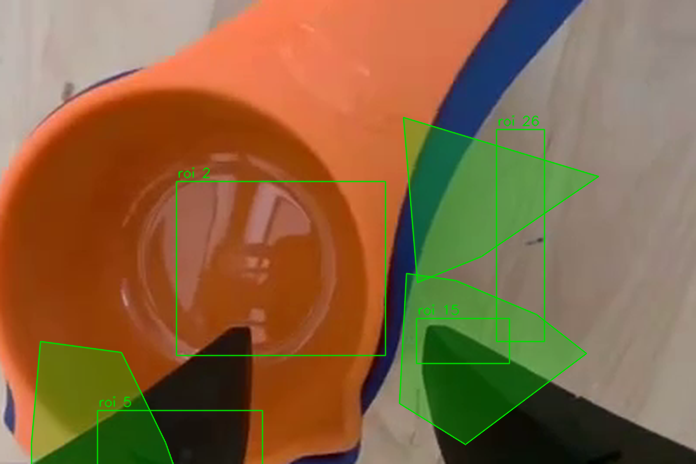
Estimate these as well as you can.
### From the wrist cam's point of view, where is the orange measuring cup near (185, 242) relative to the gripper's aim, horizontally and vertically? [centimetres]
Left: 3.5 centimetres and up: 1.5 centimetres

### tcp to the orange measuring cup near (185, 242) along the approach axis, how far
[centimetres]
2.9 centimetres

